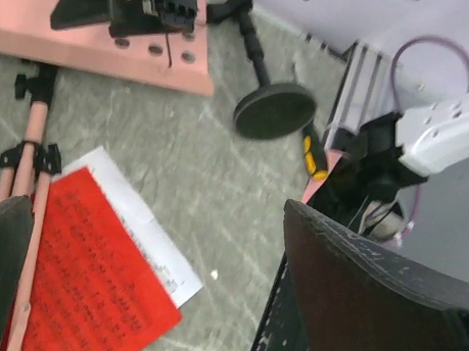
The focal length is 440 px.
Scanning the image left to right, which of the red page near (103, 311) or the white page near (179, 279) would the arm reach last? the white page
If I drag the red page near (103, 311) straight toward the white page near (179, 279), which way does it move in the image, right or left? right
